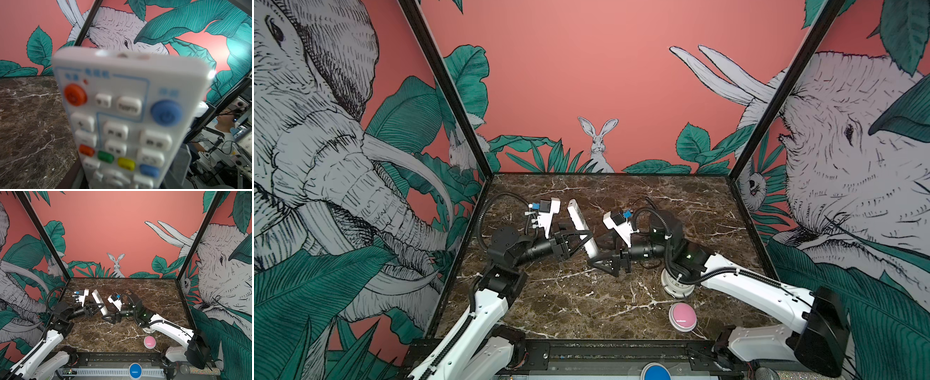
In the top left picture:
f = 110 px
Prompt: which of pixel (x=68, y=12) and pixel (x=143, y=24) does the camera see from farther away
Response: pixel (x=143, y=24)

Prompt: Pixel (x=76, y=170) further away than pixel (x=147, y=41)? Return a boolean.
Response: false

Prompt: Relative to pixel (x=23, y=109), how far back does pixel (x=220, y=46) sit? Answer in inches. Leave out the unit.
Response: 9.0

